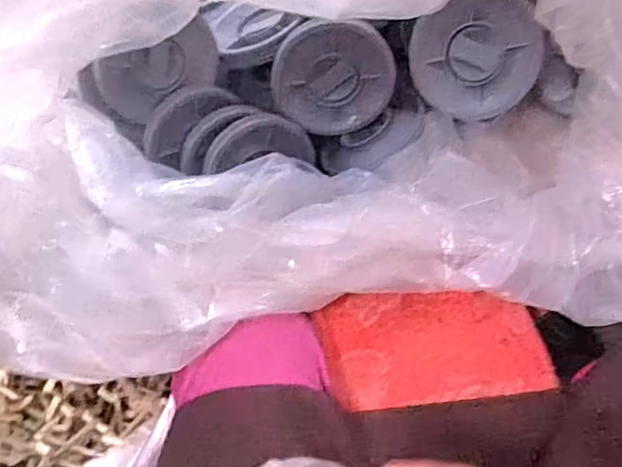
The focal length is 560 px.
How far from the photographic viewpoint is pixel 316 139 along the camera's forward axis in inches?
26.92

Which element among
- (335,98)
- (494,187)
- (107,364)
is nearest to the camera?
(107,364)

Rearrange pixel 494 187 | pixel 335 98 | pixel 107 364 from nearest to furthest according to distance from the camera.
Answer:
pixel 107 364, pixel 494 187, pixel 335 98

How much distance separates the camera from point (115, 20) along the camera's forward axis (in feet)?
1.59

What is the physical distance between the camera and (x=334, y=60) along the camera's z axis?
62.2cm

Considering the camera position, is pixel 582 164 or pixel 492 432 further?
pixel 582 164

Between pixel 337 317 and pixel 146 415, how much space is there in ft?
0.88

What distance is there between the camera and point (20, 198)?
19.67 inches

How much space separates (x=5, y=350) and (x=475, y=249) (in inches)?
15.59

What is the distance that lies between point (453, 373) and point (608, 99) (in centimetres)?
28.0

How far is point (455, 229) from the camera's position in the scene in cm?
47.3

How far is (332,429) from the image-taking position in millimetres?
437

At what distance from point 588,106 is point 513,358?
9.58 inches

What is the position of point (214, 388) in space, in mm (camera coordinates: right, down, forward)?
(-75, 120, 435)

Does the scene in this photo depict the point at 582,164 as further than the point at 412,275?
Yes

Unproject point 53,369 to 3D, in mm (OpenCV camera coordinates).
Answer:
(-209, 110, 453)

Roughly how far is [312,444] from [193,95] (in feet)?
1.34

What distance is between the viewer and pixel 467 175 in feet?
1.67

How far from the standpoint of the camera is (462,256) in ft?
1.52

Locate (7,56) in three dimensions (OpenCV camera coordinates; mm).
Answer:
(-247, -144, 455)

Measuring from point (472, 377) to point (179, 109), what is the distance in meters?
0.43

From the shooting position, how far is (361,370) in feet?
1.54
